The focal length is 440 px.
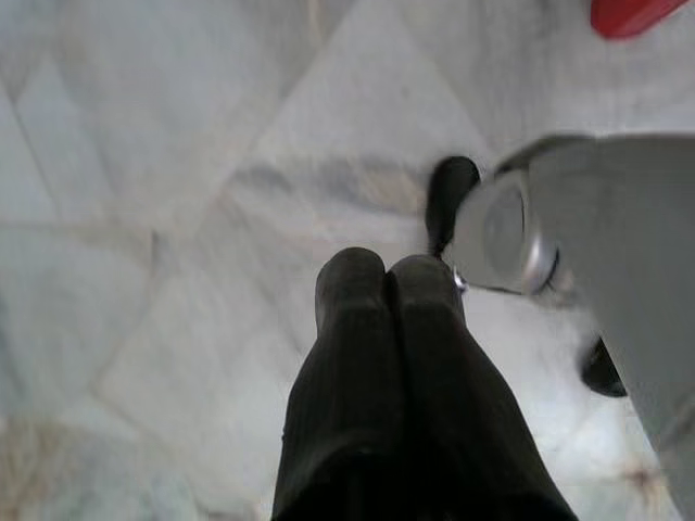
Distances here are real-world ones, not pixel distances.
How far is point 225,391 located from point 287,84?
45.2 cm

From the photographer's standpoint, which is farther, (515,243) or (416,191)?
(416,191)

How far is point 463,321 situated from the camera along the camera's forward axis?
0.247 ft

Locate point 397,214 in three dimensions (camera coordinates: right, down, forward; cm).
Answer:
(6.3, -6.0, 61.9)

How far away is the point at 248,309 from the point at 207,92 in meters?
0.312

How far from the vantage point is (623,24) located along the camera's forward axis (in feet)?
1.810

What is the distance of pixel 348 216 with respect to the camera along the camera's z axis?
62.3 centimetres

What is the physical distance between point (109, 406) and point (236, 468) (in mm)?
214

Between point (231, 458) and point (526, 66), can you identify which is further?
point (231, 458)

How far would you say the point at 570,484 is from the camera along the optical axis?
65.2 cm

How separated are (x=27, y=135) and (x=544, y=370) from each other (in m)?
0.822

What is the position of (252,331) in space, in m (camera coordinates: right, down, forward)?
(-0.147, 0.108, 0.646)

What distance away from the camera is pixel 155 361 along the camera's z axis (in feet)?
2.151

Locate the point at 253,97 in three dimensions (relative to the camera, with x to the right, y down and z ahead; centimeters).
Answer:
(-13.8, -22.3, 61.3)

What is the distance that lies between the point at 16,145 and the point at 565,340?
0.839 meters

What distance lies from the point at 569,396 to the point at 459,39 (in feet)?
1.715

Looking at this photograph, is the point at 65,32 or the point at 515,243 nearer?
the point at 515,243

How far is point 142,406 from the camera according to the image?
0.663 meters

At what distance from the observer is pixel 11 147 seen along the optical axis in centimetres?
64.1

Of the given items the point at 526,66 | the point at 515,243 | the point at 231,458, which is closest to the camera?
the point at 515,243

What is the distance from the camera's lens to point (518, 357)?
635 mm

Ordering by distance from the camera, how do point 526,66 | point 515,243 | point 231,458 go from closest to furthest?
1. point 515,243
2. point 526,66
3. point 231,458

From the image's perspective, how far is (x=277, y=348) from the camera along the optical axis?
648 mm
